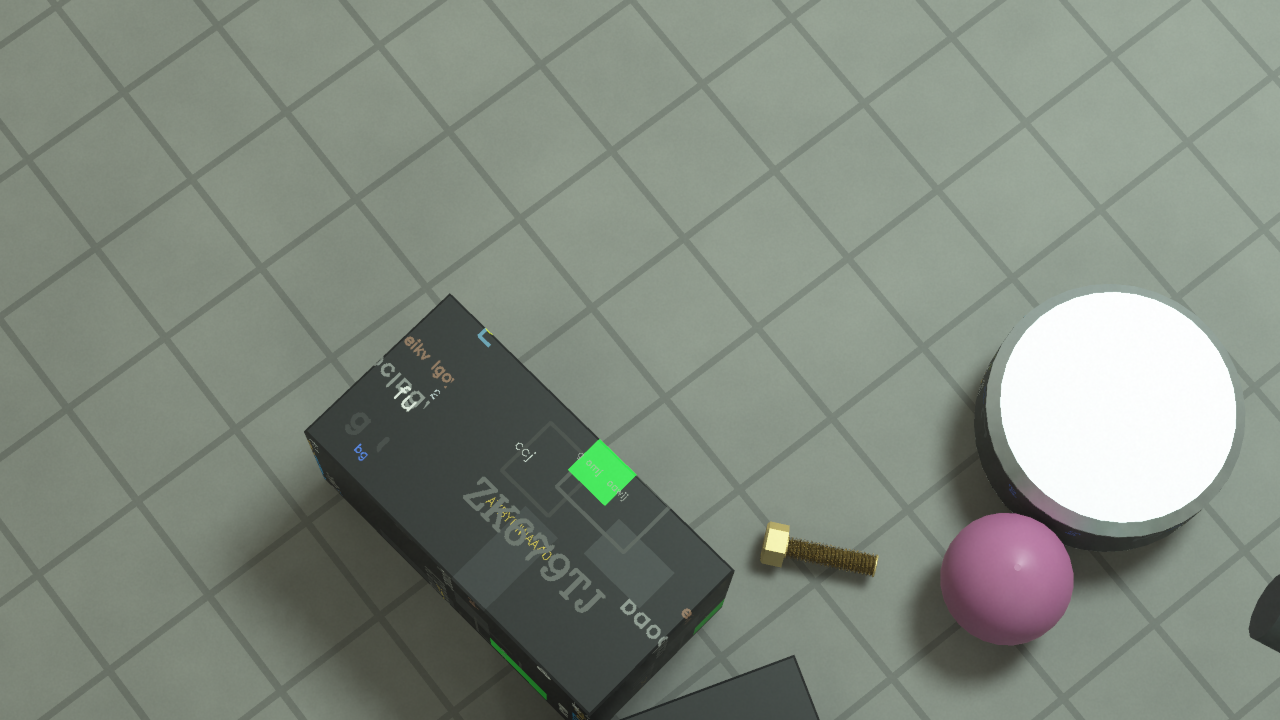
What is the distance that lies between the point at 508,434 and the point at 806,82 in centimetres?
18.9

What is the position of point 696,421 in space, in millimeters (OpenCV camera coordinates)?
(19, 21, 886)

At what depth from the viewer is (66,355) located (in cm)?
88.6

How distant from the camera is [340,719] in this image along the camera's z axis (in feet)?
2.815

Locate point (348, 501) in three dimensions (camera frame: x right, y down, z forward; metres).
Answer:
(-0.096, 0.047, 0.871)

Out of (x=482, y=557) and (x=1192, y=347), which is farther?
(x=1192, y=347)

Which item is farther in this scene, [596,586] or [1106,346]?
[1106,346]

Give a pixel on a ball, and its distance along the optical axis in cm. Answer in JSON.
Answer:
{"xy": [1006, 579], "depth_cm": 83.3}

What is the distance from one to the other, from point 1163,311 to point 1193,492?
0.200 ft

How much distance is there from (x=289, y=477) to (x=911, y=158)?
24.0 centimetres

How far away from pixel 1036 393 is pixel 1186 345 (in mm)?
53

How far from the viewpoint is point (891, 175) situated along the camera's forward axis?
2.985ft

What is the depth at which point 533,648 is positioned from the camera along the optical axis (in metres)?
0.794

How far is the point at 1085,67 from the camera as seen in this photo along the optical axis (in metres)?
0.922

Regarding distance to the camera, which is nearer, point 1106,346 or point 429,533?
point 429,533

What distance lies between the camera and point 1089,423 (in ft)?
2.800

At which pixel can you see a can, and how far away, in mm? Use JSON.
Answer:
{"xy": [1109, 417], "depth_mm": 854}

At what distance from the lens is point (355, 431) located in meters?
0.809

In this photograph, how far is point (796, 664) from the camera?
31.32 inches
